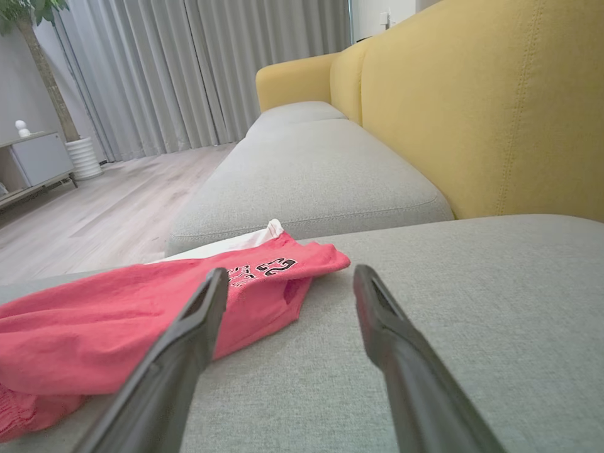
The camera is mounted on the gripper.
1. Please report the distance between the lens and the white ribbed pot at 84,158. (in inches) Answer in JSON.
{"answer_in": 112.3}
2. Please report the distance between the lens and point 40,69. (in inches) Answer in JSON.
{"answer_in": 102.3}
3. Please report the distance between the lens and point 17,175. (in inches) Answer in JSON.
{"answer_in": 84.5}
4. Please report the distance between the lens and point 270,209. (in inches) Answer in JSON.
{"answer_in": 23.1}
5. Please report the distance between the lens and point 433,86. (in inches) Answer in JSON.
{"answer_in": 26.6}
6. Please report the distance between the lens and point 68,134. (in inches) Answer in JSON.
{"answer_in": 111.5}
